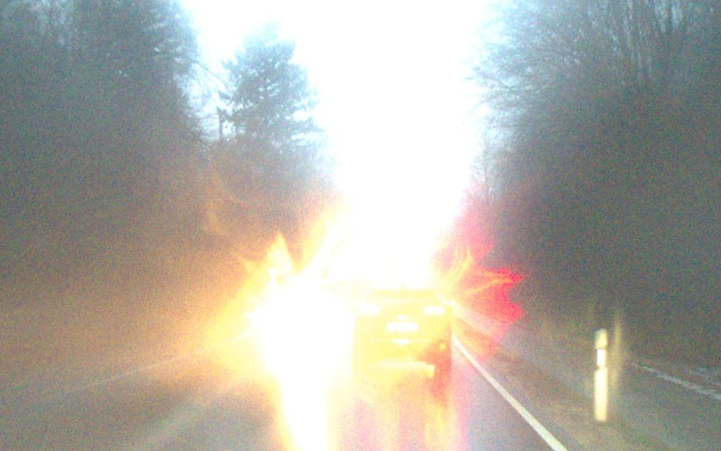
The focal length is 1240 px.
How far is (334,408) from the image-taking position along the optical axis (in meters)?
20.7

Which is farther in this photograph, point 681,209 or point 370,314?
point 681,209

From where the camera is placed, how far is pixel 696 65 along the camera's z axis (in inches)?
1285

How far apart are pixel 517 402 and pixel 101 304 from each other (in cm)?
4043

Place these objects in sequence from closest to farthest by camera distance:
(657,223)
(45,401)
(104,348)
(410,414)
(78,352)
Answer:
1. (45,401)
2. (410,414)
3. (78,352)
4. (104,348)
5. (657,223)

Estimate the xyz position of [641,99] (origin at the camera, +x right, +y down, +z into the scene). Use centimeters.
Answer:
(886, -381, 3904)

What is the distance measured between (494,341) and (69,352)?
20978 mm

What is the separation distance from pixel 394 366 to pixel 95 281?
1450 inches

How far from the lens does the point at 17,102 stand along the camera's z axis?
128ft

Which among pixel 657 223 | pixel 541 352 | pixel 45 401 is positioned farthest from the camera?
pixel 657 223

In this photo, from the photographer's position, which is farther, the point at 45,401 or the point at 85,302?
the point at 85,302

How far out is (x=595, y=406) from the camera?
48.7 feet

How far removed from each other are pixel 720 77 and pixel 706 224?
6848 mm

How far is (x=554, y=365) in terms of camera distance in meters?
14.9

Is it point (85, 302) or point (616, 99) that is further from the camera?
point (85, 302)

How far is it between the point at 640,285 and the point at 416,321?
257 inches

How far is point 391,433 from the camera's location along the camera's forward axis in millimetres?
20646

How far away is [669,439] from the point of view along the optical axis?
13.2m

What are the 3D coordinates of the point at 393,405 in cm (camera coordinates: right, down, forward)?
(55, 288, 2080)

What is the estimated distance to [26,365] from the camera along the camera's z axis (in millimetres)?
32878

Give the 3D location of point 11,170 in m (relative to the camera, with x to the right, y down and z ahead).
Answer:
(-10.62, -1.57, 38.69)

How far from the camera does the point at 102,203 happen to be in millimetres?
55954

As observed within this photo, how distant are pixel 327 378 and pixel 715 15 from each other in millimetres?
15680
